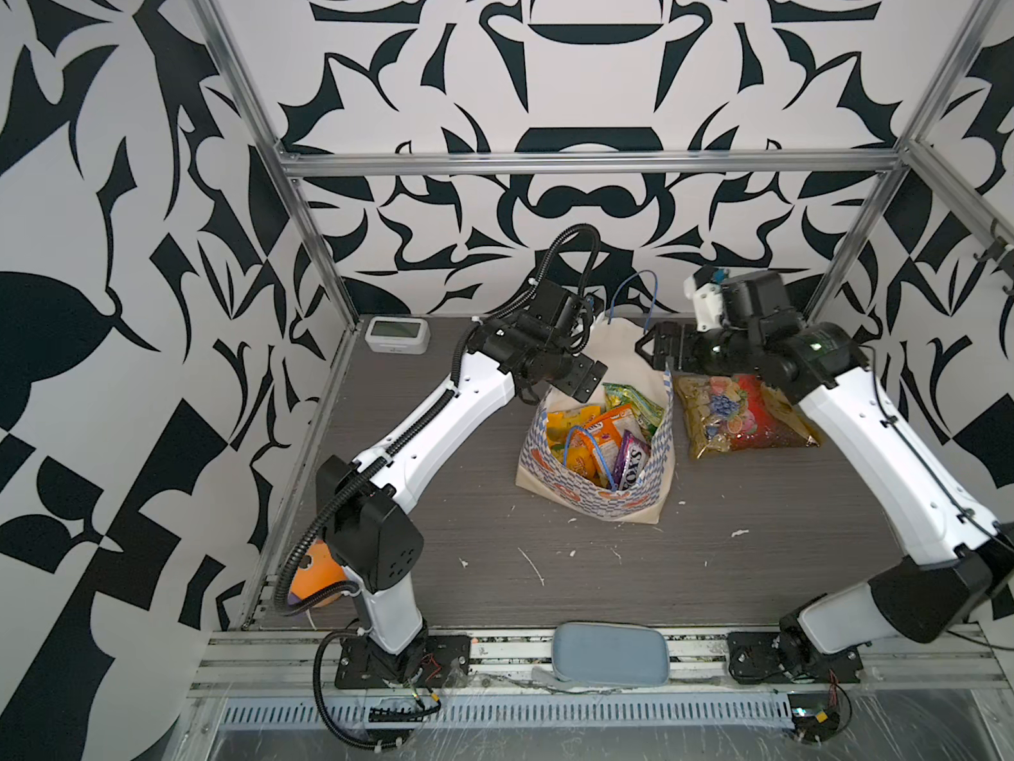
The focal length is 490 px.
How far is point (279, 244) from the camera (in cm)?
97.5
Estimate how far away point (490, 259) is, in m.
1.159
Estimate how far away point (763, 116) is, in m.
0.905
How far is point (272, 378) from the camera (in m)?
0.960
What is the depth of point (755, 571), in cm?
84.1
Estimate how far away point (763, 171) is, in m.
0.987
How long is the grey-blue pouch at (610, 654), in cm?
18.3
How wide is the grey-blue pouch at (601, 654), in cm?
9.4
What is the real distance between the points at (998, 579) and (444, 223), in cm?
104.4
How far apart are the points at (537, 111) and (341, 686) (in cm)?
100.5
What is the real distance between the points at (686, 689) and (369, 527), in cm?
57.5
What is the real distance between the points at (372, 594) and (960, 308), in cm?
98.8
